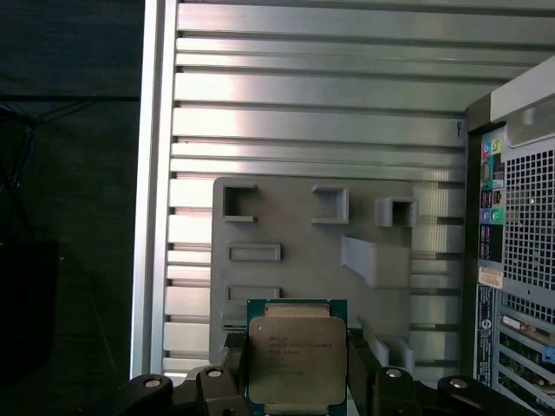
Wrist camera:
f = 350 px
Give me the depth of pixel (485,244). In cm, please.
35.2 cm.
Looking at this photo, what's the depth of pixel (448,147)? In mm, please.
383 mm.
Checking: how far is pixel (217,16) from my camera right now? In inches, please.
15.2 in.
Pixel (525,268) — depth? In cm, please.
29.7 cm.
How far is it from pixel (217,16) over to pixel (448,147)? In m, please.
0.300 m.
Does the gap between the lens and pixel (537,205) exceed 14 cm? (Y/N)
Y.
